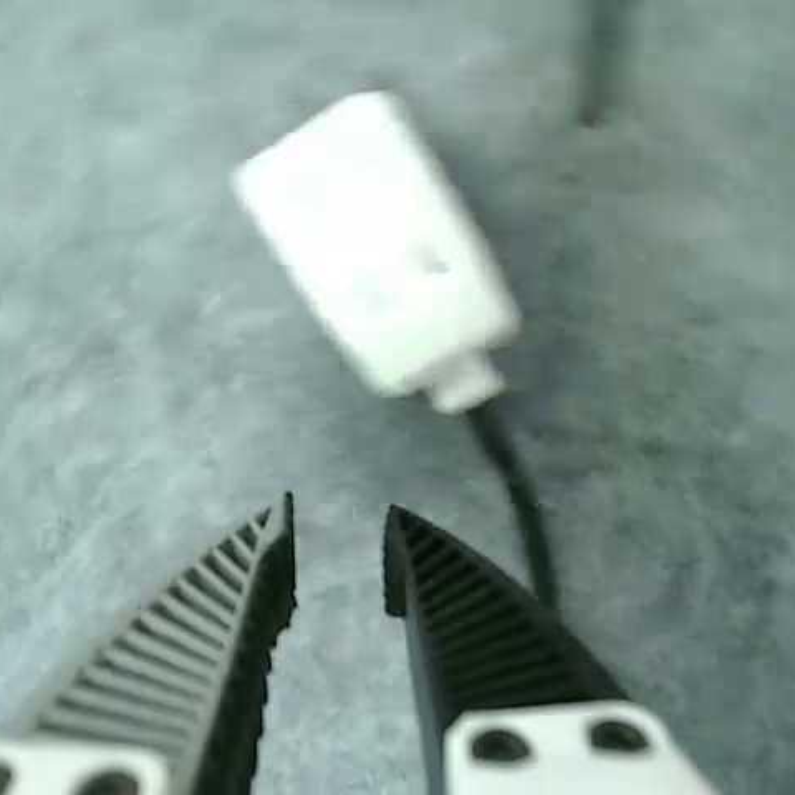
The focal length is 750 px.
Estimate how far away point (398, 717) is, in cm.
14.0
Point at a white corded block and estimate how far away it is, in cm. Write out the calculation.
Location: (366, 222)
Endpoints: (305, 127), (482, 401)
Span in pixels = sqrt((482 - 305)^2 + (401 - 127)^2) = 326 px
True span ≈ 5.3 cm
Distance = focal length * true span / span in pixels = 750 * 5.3 / 326 = 12.2 cm
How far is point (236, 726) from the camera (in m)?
0.09
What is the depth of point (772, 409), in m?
0.13
